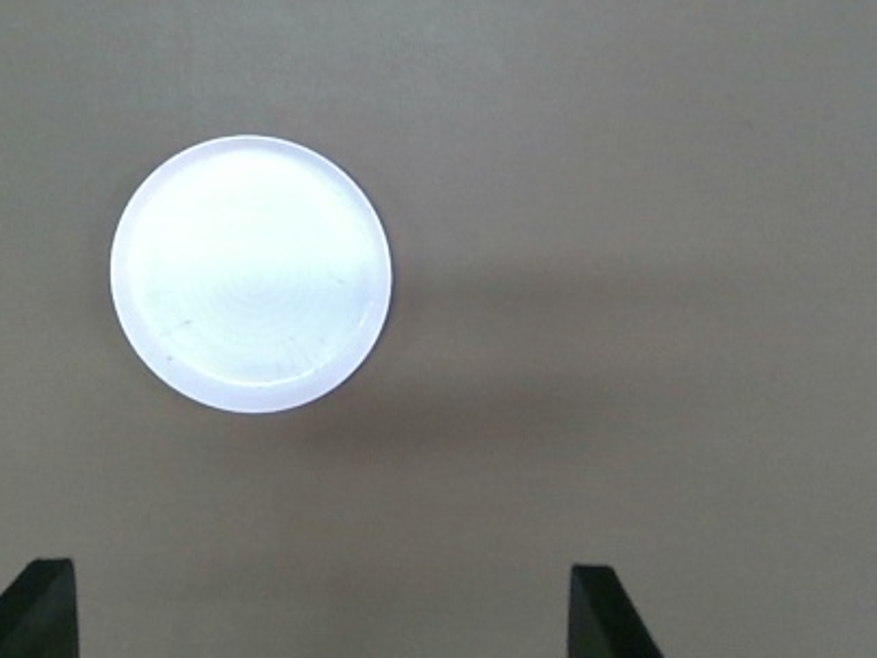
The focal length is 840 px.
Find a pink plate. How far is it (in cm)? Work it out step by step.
Location: (252, 279)
Edges: (111, 274), (391, 274)
Size in pixels = 391 − 111 = 280 px
Actual size ≈ 18.3 cm
Distance from the camera = focal length × actual size / size in pixels = 840 × 18.3 / 280 = 54.9 cm
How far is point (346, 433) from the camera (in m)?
0.58
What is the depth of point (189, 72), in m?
0.55
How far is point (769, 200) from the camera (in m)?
0.55
